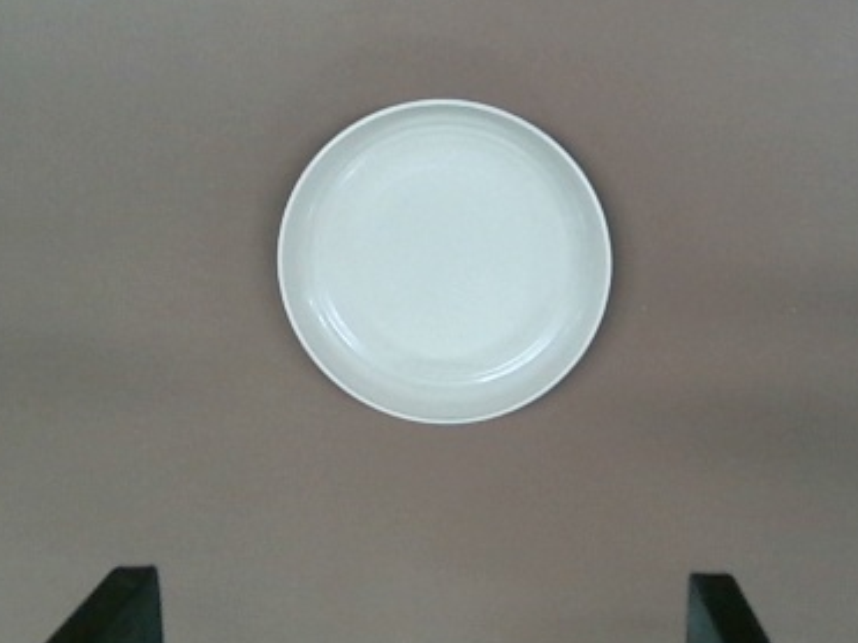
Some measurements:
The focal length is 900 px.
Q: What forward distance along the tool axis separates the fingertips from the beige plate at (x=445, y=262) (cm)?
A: 39.6
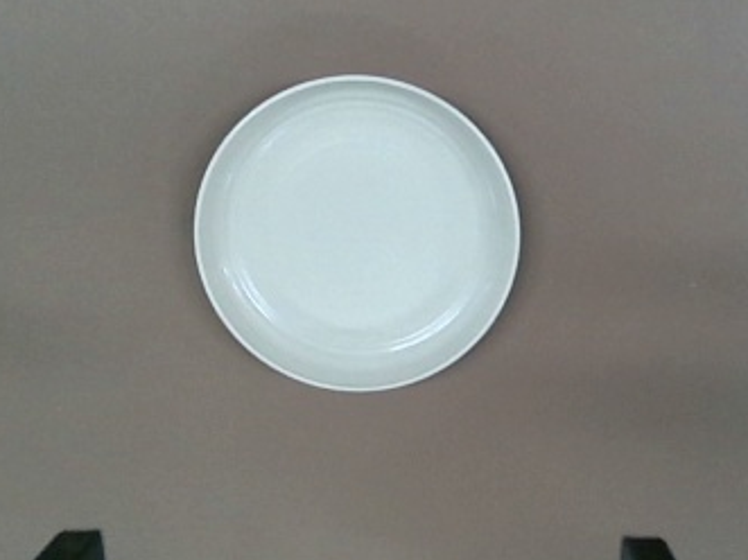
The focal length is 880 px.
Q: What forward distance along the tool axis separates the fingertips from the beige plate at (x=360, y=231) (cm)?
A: 39.7
